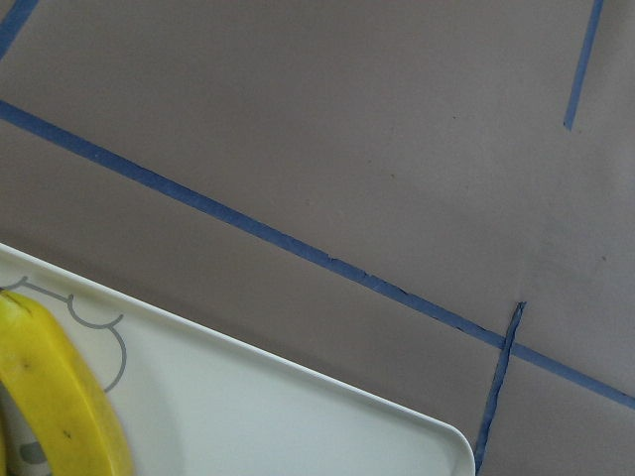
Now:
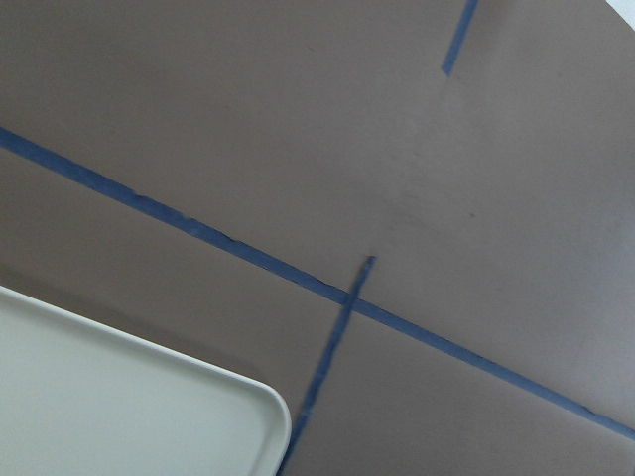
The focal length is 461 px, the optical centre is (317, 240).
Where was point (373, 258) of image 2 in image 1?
[523, 304]
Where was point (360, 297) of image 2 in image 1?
[516, 340]
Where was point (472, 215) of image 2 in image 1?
[604, 257]
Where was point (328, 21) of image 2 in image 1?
[467, 94]
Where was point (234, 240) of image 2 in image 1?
[409, 294]
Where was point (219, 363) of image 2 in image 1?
[405, 407]
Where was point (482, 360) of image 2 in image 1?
[627, 397]
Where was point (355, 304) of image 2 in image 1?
[512, 348]
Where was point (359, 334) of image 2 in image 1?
[518, 376]
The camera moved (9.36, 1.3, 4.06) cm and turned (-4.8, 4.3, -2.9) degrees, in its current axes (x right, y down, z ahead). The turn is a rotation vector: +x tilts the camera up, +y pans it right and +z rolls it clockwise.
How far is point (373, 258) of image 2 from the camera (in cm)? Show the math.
In image 1: (523, 304)
Lens distortion: small
With the camera's turn undone = (523, 304) rotated by (4.8, -4.3, 2.9) degrees = (479, 273)
Shift in x = 479 − 373 = 106 px
Pixels from centre = 479 − 317 = 162 px
Depth = (focal length × move right − pixels from centre × move ahead) / shift = (461 × 9.36 − 162 × 4.06) / 106 = (4314.96 − 657.72) / 106 = 3657.24 / 106 = 34.5 cm
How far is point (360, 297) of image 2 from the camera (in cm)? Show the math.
In image 1: (516, 340)
Lens distortion: small
With the camera's turn undone = (516, 340) rotated by (4.8, -4.3, 2.9) degrees = (469, 307)
Shift in x = 469 − 360 = 109 px
Pixels from centre = 469 − 317 = 152 px
Depth = (focal length × move right − pixels from centre × move ahead) / shift = (461 × 9.36 − 152 × 4.06) / 109 = (4314.96 − 617.12) / 109 = 3697.84 / 109 = 33.9 cm
